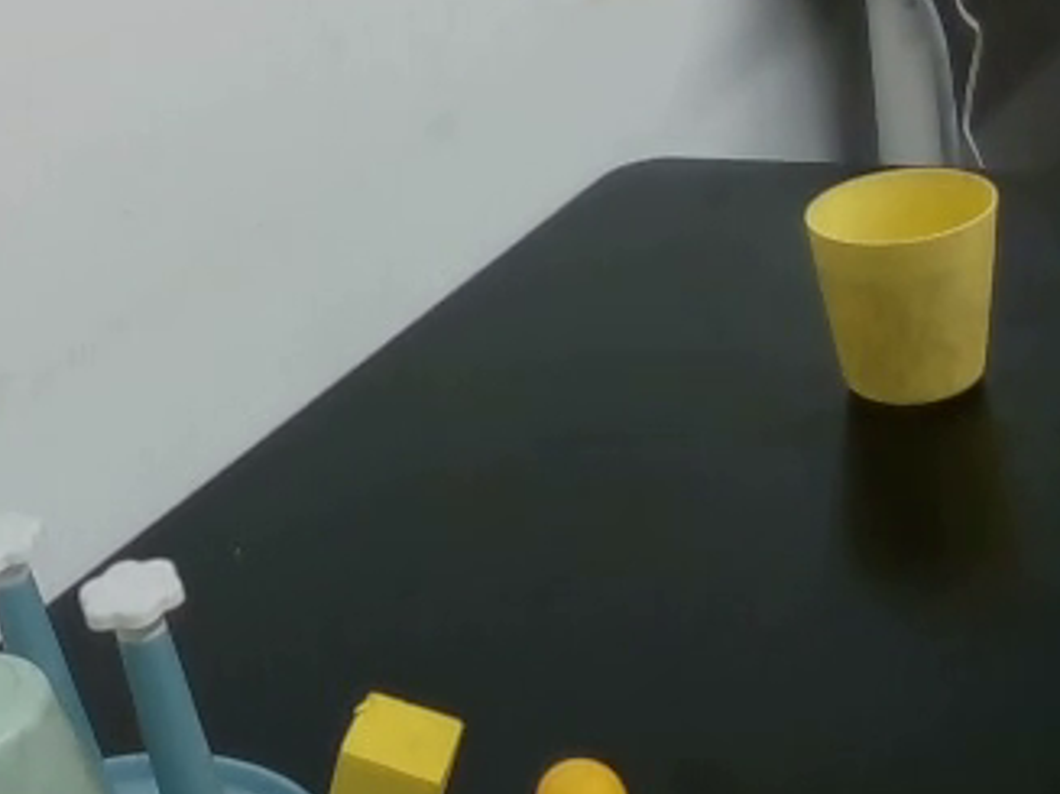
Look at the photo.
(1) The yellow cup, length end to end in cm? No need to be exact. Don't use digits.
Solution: eleven centimetres
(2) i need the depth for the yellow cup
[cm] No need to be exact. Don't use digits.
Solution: ninety centimetres
